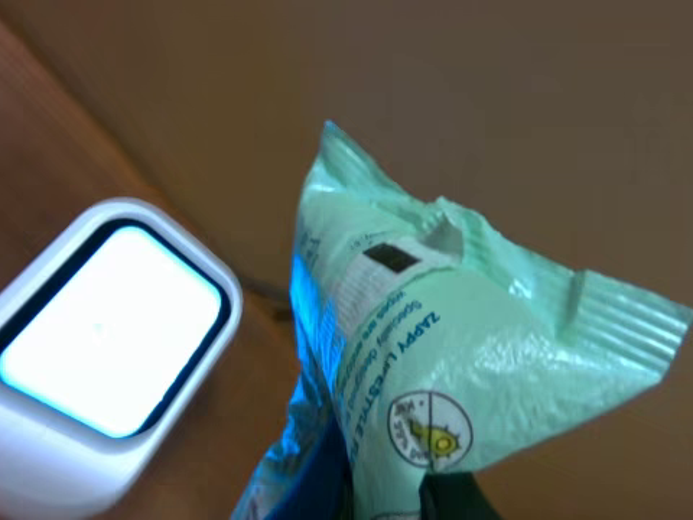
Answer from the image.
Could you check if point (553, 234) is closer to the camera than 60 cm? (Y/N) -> Y
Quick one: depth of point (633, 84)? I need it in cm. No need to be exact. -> 20
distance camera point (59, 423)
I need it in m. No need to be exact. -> 0.20
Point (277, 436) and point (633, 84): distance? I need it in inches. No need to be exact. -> 13
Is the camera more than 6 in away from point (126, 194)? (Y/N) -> Y
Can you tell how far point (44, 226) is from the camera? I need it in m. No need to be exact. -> 0.28
